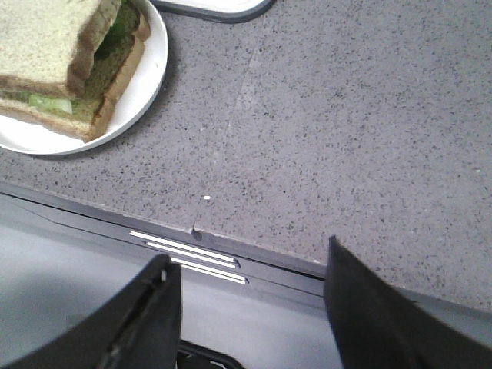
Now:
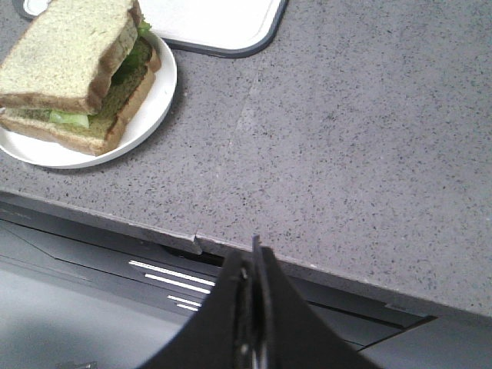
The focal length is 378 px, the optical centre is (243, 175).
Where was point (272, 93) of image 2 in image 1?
[274, 66]
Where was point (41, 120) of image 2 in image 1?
[21, 101]
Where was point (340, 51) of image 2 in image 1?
[351, 13]
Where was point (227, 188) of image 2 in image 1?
[226, 177]
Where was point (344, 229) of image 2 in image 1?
[350, 222]
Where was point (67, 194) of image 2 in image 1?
[56, 183]
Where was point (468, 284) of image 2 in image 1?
[478, 282]
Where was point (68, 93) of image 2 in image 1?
[46, 77]
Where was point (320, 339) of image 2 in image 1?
on the gripper
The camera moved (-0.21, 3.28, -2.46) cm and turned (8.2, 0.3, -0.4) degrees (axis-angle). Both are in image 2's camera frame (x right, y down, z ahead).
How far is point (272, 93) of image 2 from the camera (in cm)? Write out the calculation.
In image 1: (274, 66)
Lens distortion: small
Without the rotation = (274, 66) rotated by (-8.2, -0.3, 0.4) degrees = (272, 123)
Disparity in y = 123 − 93 = 30 px
Pixels from centre = 123 − 175 = -52 px
Depth = (focal length × move down − pixels from centre × move ahead) / disparity = (378 × 3.28 − (-52) × (-2.46)) / 30 = (1239.84 − 127.92) / 30 = 1111.92 / 30 = 37.1 cm
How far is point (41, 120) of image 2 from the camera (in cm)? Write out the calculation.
In image 1: (21, 101)
Lens distortion: small
Without the rotation = (21, 101) rotated by (-8.2, -0.3, 0.4) degrees = (23, 154)
Disparity in y = 154 − 120 = 34 px
Pixels from centre = 154 − 175 = -21 px
Depth = (focal length × move down − pixels from centre × move ahead) / disparity = (378 × 3.28 − (-21) × (-2.46)) / 34 = (1239.84 − 51.66) / 34 = 1188.18 / 34 = 34.9 cm
